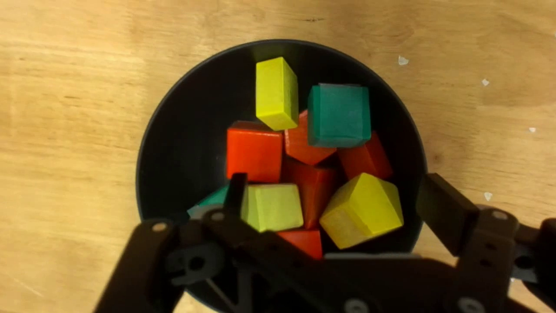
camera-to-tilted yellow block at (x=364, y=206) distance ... 19.5 cm
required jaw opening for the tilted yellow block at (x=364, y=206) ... 5.4 cm
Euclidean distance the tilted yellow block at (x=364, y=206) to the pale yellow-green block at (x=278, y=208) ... 5.4 cm
